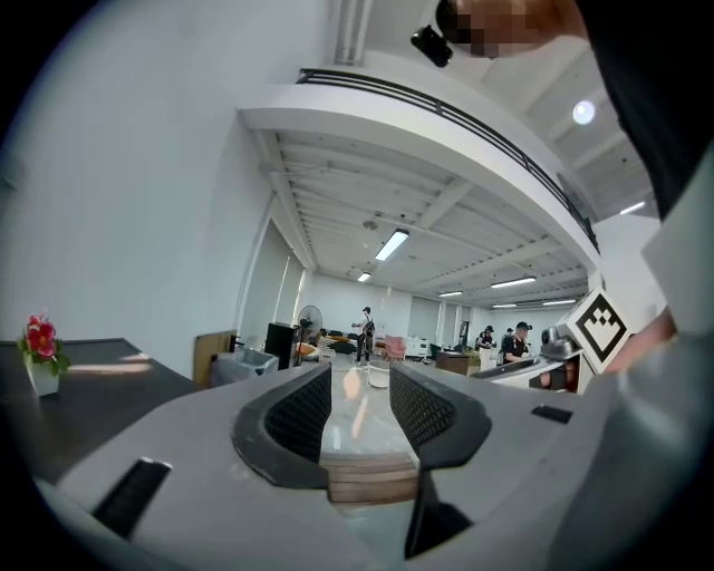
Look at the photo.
distance from the surface at [339, 321] to the surface at [437, 327] is roughly 363cm
From the camera's viewpoint, the farther of the surface at [218, 296] and the surface at [353, 349] is the surface at [353, 349].
The vector from the surface at [353, 349] to the surface at [484, 319] has a length of 500cm.
The range from the camera to the surface at [437, 327] is 579cm.
Given the surface at [433, 287] and the surface at [339, 321], the farther one from the lens is the surface at [339, 321].
